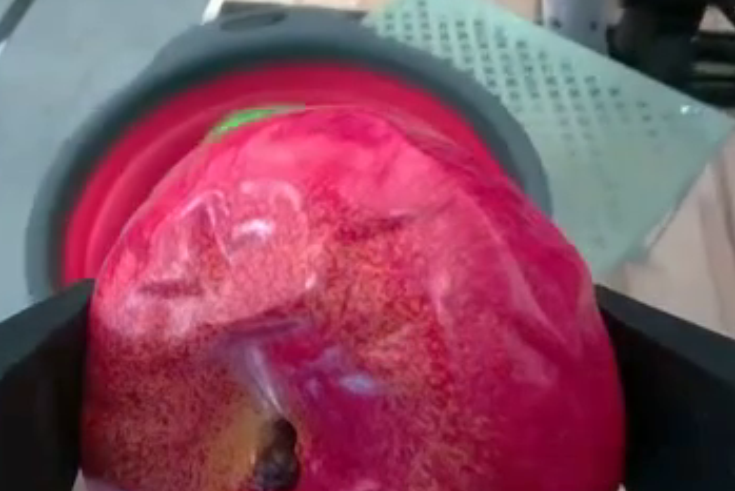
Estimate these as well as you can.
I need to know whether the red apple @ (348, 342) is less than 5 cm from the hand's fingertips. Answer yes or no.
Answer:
Yes
